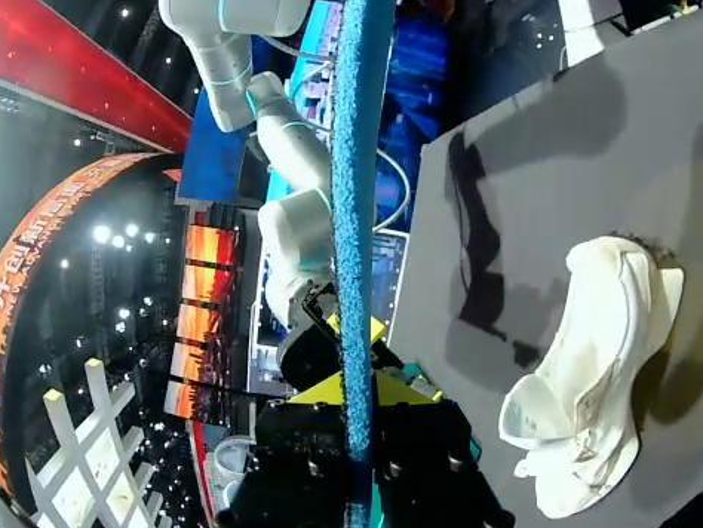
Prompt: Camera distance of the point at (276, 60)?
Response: Approximately 228.8 cm.

